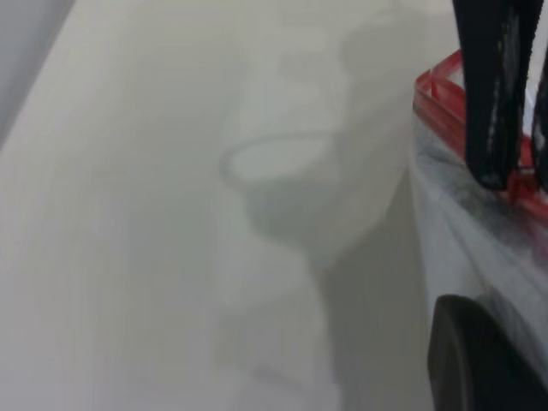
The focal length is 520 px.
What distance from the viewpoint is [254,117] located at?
0.355 meters

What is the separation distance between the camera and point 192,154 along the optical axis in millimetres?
342

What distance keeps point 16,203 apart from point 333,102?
0.213 metres

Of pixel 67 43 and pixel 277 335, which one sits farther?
pixel 67 43

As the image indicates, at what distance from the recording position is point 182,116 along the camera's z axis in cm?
35.9

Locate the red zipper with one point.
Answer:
(437, 86)

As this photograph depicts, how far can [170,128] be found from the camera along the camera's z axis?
35.4 cm

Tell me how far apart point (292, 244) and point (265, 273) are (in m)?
0.024

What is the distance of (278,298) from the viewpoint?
286 mm

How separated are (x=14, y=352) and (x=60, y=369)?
0.090 feet

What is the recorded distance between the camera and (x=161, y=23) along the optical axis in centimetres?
41.0

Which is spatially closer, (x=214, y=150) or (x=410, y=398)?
(x=410, y=398)

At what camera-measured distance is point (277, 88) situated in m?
0.368

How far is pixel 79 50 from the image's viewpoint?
1.314 feet

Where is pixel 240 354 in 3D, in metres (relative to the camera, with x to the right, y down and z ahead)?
(-0.020, 0.074, 0.271)

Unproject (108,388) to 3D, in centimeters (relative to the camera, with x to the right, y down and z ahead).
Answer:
(-8.5, 8.8, 26.3)

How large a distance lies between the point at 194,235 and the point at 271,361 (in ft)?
0.287
